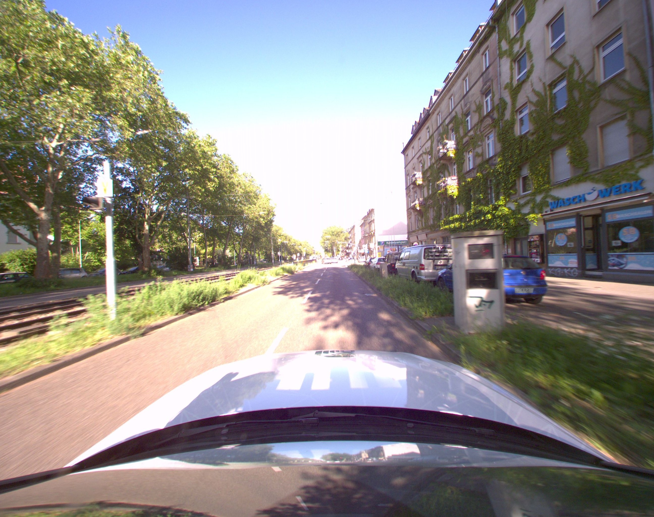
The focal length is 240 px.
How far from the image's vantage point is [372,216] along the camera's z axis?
68443 millimetres

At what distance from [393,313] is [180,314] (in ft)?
18.6

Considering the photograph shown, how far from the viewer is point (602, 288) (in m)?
8.90

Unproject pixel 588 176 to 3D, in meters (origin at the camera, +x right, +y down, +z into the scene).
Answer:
(12.15, -3.74, 11.57)

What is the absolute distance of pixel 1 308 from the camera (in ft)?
32.3

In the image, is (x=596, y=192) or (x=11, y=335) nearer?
(x=11, y=335)

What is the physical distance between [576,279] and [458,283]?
11.6 m

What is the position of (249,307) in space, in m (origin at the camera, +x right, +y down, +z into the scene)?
(-2.60, 1.56, 7.74)

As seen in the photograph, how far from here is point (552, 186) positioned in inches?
529

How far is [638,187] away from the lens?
9.70m

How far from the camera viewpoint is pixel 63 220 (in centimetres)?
2447

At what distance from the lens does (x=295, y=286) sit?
13194 mm

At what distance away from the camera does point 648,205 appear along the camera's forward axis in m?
9.48

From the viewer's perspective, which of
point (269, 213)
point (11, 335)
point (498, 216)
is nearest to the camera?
point (11, 335)

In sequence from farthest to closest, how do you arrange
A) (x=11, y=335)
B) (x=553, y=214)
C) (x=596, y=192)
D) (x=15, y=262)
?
1. (x=15, y=262)
2. (x=553, y=214)
3. (x=596, y=192)
4. (x=11, y=335)

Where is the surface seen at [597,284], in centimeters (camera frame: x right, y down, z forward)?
(1083, 110, 998)

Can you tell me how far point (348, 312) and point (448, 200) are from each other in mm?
22969

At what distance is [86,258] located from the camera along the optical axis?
40.8 m

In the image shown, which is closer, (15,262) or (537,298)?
(537,298)

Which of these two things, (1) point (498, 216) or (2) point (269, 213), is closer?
(1) point (498, 216)

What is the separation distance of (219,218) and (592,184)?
31.9 m

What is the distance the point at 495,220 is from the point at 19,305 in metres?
26.8

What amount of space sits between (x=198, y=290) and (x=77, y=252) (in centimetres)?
4885
